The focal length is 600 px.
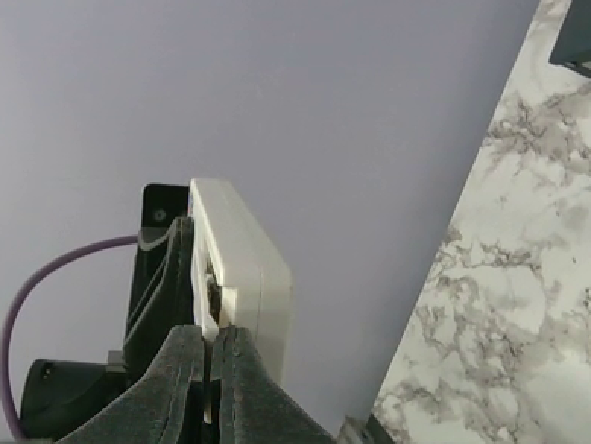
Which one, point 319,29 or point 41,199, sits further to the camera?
point 319,29

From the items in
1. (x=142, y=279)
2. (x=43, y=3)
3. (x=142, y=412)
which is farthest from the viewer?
(x=43, y=3)

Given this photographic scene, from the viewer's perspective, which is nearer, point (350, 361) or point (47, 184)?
point (47, 184)

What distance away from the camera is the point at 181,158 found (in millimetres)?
678

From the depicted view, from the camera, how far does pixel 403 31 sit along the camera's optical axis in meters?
0.712

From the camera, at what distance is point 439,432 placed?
56.8cm

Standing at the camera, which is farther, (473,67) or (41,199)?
(473,67)

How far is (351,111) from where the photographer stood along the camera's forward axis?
0.712 meters

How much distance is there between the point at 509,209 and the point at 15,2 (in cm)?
54.8

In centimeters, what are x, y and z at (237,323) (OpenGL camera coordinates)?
(-1.4, -2.5, -14.6)

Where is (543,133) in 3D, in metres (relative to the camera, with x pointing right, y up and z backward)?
(0.233, 0.083, -0.592)

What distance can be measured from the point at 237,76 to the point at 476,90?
283mm

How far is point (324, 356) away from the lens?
0.747 m

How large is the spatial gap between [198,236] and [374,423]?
542mm

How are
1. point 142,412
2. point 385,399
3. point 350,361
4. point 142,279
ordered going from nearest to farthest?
1. point 142,412
2. point 142,279
3. point 385,399
4. point 350,361

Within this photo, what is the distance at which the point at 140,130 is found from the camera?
664 mm

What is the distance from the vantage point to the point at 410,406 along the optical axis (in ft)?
2.083

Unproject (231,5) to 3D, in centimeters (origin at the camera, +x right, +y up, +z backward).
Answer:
(-7.1, 23.8, -67.0)

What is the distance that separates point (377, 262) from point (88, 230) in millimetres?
346

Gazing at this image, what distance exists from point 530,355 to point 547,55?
314 mm

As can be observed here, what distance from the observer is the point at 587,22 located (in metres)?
0.510

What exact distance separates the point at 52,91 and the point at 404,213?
430 mm

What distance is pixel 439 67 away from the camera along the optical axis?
2.382 feet
